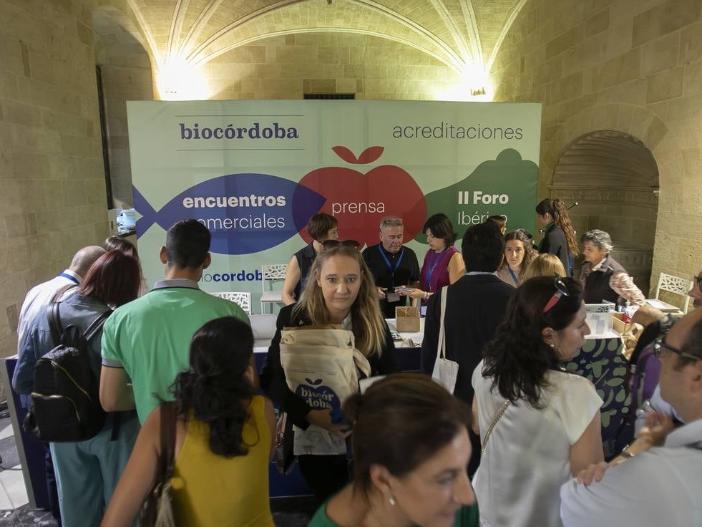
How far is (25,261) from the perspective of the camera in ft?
15.5

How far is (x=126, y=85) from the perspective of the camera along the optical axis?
346 inches

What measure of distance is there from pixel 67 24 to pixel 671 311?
7.84 m

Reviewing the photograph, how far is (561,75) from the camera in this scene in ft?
21.9

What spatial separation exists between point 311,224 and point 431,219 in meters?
1.06

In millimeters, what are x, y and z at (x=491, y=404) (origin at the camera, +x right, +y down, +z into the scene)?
(506, 504, 1500)

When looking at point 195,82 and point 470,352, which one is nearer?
point 470,352

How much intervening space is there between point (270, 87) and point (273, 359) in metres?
10.1

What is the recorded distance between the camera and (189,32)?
9.06 meters

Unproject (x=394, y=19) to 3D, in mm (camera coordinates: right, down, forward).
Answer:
(1020, -5623, 9511)

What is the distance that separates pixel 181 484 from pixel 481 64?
1057 centimetres

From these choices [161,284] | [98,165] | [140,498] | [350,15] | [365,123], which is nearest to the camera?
[140,498]

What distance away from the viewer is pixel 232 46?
9965 millimetres

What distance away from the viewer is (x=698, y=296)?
198 centimetres

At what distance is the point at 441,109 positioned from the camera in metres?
5.10

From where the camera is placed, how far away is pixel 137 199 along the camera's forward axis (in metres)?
4.92

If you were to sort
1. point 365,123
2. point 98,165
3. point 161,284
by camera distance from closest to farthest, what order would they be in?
point 161,284
point 365,123
point 98,165

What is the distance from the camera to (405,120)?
201 inches

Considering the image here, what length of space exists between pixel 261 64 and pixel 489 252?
9.93 metres

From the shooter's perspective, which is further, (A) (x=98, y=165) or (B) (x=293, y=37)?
(B) (x=293, y=37)

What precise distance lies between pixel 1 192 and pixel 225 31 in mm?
6911

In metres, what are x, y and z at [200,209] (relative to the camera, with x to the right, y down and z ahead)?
(-1.78, -0.65, 5.04)

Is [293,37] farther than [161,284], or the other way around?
[293,37]
